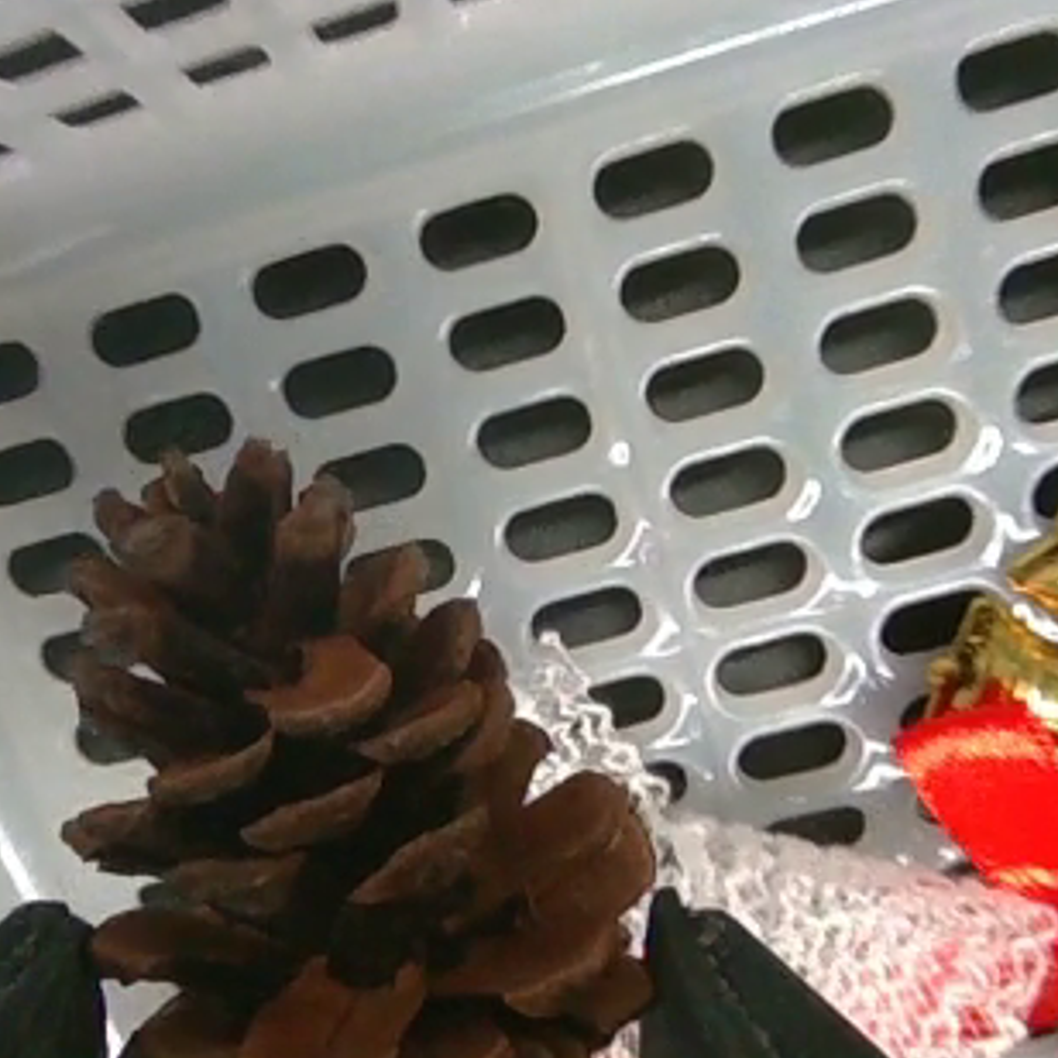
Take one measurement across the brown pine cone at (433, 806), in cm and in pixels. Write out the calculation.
Physical size: about 3.6 cm
Opposite edges: (140, 798), (634, 812)
Size in pixels = sqrt((634 - 140)^2 + (812 - 798)^2) = 494 px
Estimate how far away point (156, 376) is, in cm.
12.4
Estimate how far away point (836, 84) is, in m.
0.114
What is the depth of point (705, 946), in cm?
8.2
